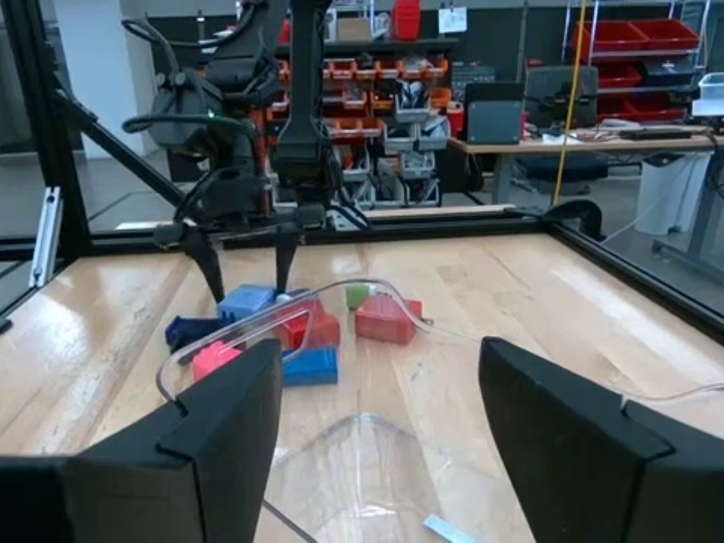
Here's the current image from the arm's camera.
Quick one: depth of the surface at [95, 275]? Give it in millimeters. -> roughly 627 millimeters
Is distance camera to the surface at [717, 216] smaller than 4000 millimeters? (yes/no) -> yes
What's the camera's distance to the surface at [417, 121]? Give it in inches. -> roughly 89.4 inches
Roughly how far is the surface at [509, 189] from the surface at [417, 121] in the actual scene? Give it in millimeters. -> roughly 736 millimeters
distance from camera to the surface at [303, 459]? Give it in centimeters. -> roughly 32.1 centimeters
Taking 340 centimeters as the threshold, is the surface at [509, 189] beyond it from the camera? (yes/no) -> no
